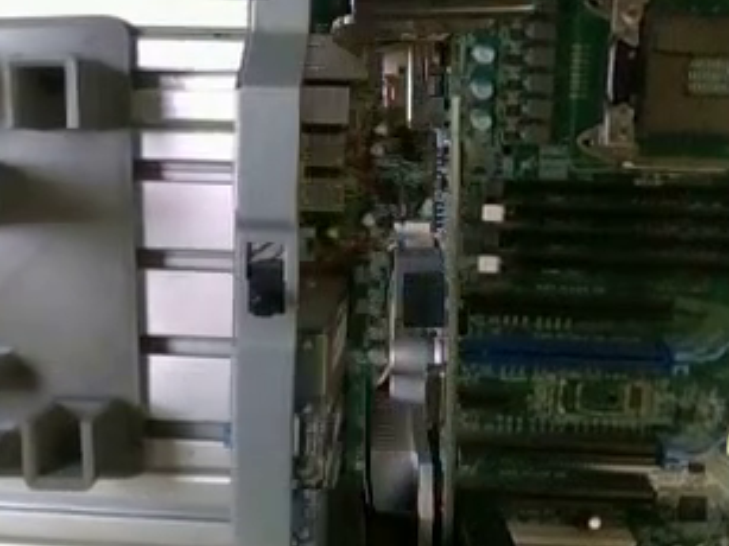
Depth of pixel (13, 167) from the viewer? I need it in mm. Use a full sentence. Measured from the camera, pixel (13, 167) is 409 mm away.
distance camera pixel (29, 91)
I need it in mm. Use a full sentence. The image puts pixel (29, 91) at a depth of 374 mm.
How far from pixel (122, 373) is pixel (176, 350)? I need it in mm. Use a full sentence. The distance of pixel (176, 350) from pixel (122, 373) is about 27 mm.
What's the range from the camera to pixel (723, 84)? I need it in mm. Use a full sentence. Pixel (723, 84) has a depth from the camera of 375 mm.
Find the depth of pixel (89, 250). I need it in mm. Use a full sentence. Looking through the camera, pixel (89, 250) is about 412 mm away.
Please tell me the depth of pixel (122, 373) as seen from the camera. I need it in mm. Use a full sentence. The camera is separated from pixel (122, 373) by 419 mm.
